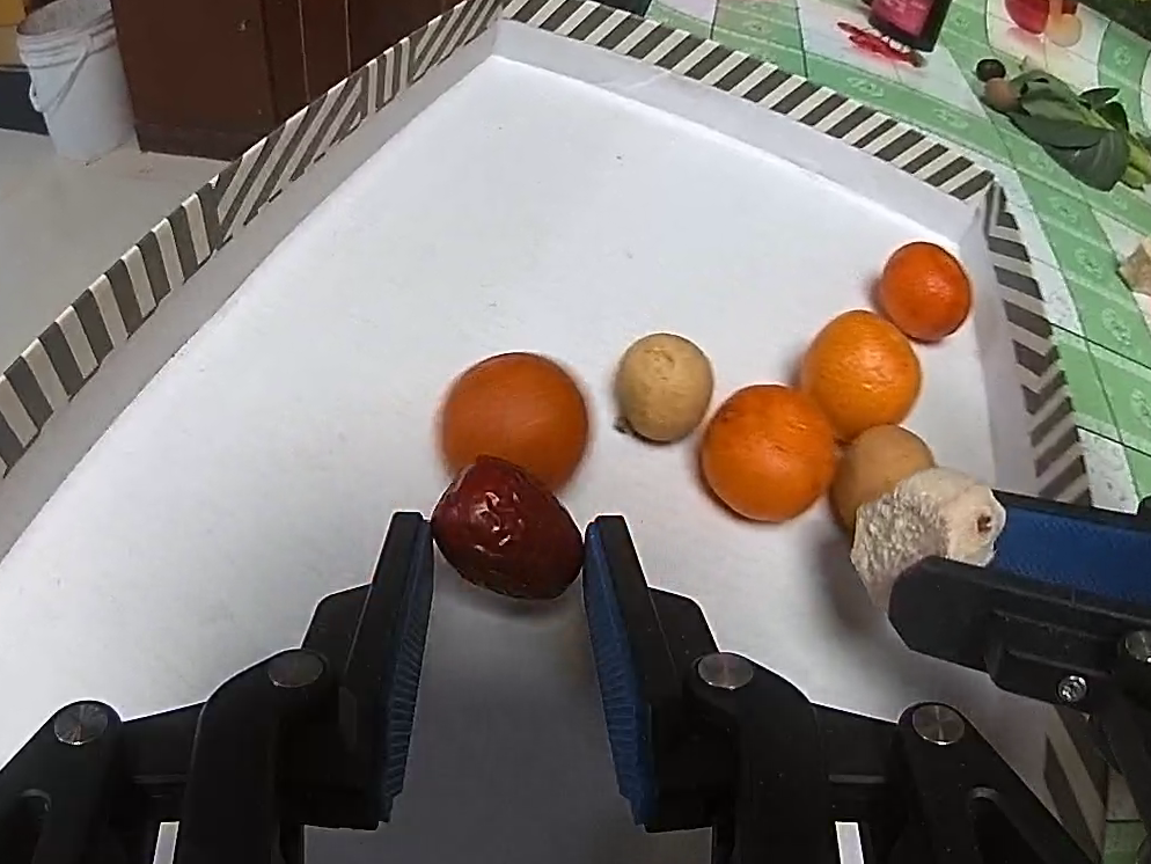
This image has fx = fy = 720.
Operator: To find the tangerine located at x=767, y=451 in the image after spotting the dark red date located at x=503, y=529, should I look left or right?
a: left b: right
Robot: b: right
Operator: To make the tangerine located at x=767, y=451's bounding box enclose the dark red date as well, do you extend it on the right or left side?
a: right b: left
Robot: b: left
